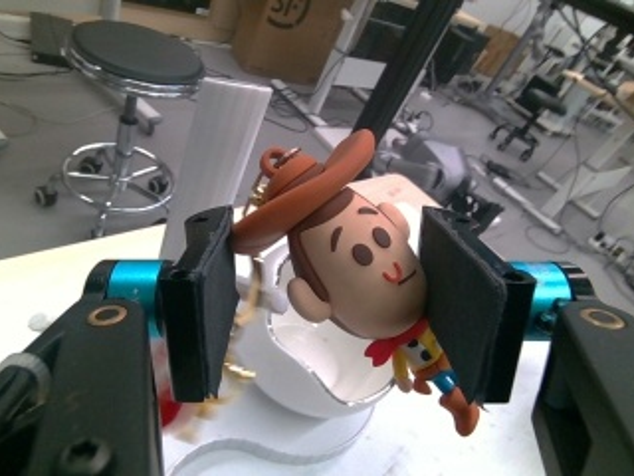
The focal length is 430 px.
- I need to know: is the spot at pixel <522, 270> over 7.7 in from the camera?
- No.
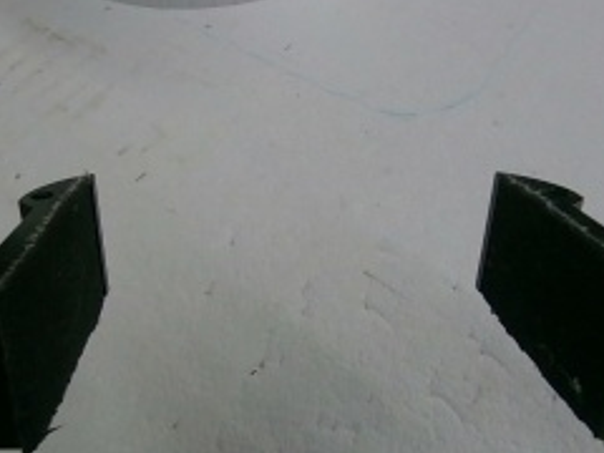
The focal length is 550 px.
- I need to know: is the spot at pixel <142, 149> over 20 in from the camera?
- No.
